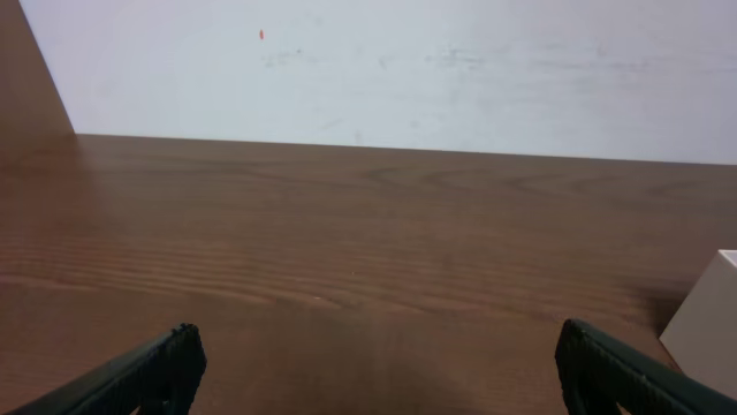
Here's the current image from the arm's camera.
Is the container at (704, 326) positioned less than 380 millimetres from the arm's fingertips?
yep

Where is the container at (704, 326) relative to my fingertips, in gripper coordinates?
230 millimetres to the right, 113 millimetres down, 123 millimetres forward

